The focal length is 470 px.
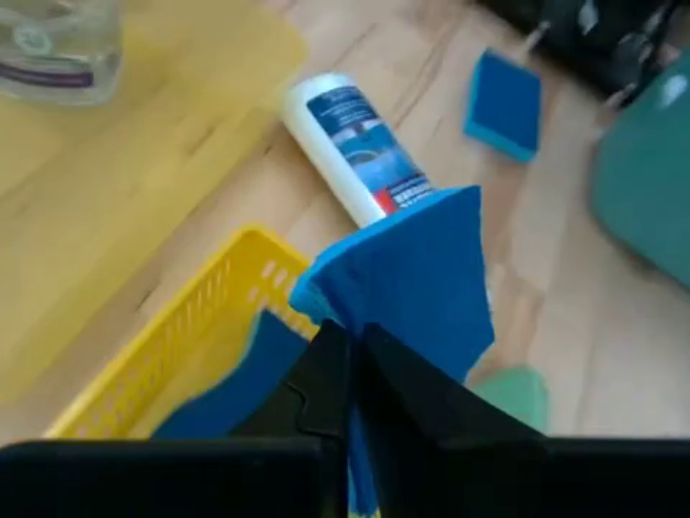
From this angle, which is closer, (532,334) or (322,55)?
(532,334)

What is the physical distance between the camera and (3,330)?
0.20m

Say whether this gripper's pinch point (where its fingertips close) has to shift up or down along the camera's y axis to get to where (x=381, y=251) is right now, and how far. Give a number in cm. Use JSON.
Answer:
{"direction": "up", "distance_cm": 2.2}

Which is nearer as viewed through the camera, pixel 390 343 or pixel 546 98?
pixel 390 343

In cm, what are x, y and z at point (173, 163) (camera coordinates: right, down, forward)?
(-10.5, -5.8, 27.8)

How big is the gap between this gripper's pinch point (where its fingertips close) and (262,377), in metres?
0.13

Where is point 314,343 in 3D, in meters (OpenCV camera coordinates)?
(-0.006, 0.017, 0.092)

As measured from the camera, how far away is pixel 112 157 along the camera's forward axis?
26.5 centimetres

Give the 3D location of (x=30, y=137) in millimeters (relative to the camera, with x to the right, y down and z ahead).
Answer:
(-178, -69, 251)

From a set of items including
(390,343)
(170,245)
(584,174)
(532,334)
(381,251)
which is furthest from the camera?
(584,174)

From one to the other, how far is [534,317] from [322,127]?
0.19 metres

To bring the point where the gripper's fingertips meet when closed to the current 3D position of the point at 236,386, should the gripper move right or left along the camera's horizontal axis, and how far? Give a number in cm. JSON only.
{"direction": "left", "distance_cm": 5.5}

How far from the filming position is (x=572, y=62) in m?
0.49

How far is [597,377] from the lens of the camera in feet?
1.08

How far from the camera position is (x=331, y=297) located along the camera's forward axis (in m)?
0.10

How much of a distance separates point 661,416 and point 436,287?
286 millimetres

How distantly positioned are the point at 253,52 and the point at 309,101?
3.34 inches

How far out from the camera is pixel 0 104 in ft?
0.83

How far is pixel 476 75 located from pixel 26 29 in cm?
34.6

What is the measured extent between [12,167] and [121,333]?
11.2cm

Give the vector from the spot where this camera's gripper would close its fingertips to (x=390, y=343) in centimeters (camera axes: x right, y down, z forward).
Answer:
(0.6, -0.3, -1.6)

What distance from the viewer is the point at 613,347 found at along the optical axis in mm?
346

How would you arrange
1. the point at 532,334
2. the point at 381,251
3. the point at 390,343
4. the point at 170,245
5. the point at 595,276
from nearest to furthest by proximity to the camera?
the point at 390,343, the point at 381,251, the point at 170,245, the point at 532,334, the point at 595,276

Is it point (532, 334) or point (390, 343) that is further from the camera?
point (532, 334)

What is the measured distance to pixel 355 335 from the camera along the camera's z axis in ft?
0.32

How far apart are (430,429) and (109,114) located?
11.37 inches

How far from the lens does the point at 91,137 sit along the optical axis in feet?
0.87
